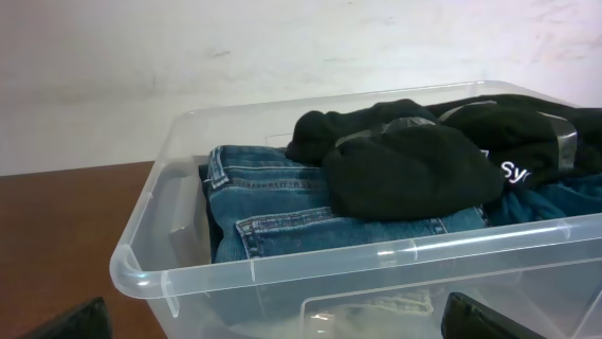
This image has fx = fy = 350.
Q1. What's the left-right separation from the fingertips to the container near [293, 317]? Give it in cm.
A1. right 1.0 cm

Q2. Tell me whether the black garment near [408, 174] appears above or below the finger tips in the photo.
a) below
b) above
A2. b)

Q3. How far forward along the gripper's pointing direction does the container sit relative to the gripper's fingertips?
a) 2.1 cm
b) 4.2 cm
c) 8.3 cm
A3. c)

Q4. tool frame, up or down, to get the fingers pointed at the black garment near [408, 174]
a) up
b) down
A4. b)

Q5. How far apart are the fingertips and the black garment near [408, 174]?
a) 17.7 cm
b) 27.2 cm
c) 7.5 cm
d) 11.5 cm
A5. a)

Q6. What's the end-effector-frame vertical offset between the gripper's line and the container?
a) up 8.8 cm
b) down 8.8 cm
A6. b)

